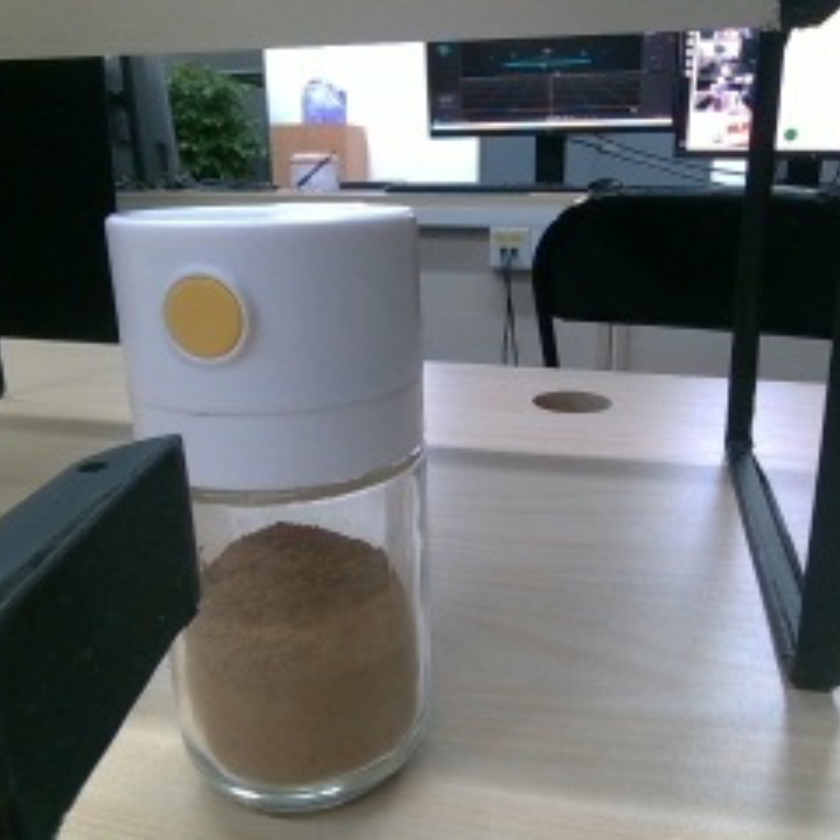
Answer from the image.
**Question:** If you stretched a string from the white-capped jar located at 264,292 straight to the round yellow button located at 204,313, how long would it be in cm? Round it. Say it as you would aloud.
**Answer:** One centimetre.

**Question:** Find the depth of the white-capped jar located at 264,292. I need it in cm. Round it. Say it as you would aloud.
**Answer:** Thirteen centimetres.

